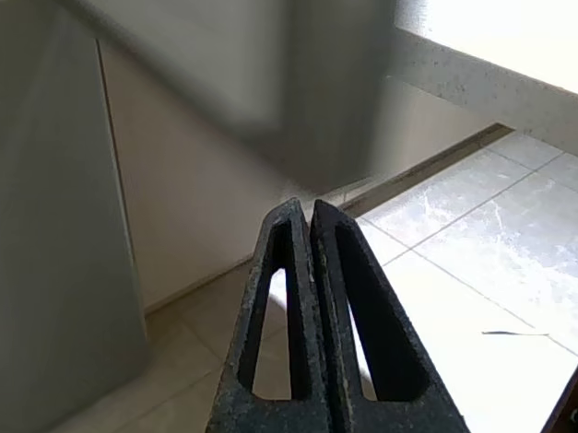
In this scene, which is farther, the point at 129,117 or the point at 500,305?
the point at 500,305

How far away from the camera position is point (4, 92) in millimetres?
785

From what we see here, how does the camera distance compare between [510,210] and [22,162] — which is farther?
[510,210]

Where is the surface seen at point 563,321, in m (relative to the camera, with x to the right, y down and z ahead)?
(0.670, 0.260, 1.480)

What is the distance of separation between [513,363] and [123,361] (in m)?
0.872

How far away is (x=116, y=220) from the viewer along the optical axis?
102.6 centimetres

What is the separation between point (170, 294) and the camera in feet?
4.588

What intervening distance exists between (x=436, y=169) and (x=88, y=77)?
1.393 meters

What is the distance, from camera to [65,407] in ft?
3.756

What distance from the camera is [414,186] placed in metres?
1.936

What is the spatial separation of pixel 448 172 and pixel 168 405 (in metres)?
1.233

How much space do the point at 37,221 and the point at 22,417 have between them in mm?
416

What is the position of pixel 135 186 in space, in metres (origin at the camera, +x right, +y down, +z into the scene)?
(-0.307, -0.058, 1.165)

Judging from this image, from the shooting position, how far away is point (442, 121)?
199.6cm

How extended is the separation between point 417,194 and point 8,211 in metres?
1.325

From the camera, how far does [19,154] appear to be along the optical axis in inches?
33.14

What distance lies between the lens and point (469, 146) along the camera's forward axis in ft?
7.116

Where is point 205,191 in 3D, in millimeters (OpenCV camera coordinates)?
(-190, -55, 1323)

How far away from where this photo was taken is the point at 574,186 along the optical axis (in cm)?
197.1

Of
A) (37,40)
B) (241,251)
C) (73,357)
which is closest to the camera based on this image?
(37,40)

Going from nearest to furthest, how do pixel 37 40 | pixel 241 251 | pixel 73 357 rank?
pixel 37 40
pixel 73 357
pixel 241 251

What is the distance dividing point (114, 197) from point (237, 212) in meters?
0.468

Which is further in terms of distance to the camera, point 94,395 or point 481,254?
point 481,254
